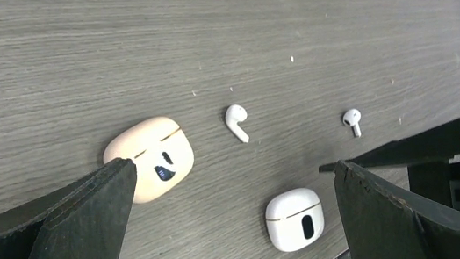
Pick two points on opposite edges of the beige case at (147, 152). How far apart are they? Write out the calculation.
Real span ~ 4.4 cm
Edges: (129, 128), (173, 186)
Apparent span = sqrt((173 - 129)**2 + (186 - 128)**2) = 73 px
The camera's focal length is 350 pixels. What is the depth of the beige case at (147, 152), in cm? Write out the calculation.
Depth = focal length * real span / apparent span = 350 * 4.4 / 73 = 21.1 cm
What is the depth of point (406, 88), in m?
0.441
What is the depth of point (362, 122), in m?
0.373
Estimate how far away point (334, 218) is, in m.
0.323
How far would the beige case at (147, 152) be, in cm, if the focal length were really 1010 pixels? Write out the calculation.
Depth = focal length * real span / apparent span = 1010 * 4.4 / 73 = 60.9 cm
